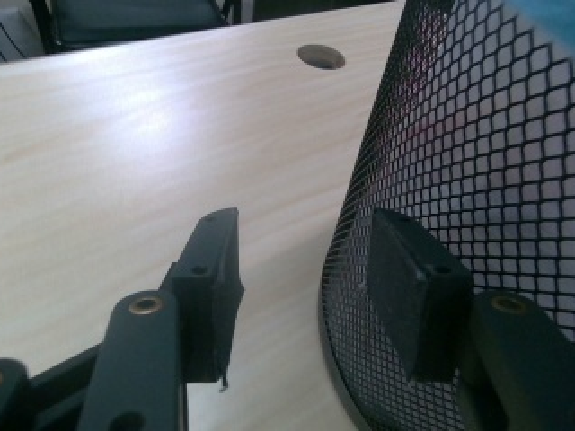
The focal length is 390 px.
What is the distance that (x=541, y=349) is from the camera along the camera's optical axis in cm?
5.9

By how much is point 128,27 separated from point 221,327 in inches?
36.41

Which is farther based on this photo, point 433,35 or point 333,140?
point 333,140

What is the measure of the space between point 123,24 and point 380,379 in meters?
0.91

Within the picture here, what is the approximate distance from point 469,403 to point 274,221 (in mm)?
182

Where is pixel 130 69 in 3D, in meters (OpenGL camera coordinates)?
(-0.134, 0.124, -0.324)

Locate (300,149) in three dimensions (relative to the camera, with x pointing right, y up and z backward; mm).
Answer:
(10, 49, -295)

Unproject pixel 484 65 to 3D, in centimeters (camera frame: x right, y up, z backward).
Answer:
(4.3, 3.3, -8.7)

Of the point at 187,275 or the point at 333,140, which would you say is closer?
the point at 187,275

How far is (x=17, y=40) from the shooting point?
128.8cm

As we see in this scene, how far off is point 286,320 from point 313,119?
18.1 centimetres

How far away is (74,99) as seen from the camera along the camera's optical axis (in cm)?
28.6

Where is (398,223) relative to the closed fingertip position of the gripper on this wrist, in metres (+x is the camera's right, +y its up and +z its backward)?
(0.023, 0.006, 0.019)

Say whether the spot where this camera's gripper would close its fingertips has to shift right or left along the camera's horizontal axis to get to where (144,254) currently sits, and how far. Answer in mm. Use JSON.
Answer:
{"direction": "left", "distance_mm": 83}

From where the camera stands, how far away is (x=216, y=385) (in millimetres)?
176

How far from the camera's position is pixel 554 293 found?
0.271ft

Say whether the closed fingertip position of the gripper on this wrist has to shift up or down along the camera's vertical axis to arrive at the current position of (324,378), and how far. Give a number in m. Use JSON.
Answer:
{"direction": "down", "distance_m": 0.070}

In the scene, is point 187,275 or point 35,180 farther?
point 35,180

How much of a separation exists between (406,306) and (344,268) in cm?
10.2

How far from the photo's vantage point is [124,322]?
61mm

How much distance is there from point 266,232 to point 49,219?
12.6 cm

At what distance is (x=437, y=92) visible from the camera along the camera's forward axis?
10.0 centimetres

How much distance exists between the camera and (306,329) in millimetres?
202

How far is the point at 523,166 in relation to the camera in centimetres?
8.3

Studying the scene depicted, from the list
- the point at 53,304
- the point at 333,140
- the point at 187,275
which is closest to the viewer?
the point at 187,275

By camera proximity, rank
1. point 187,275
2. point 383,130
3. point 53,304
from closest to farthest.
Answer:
point 187,275
point 383,130
point 53,304

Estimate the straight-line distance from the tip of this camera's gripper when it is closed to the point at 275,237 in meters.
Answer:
0.12
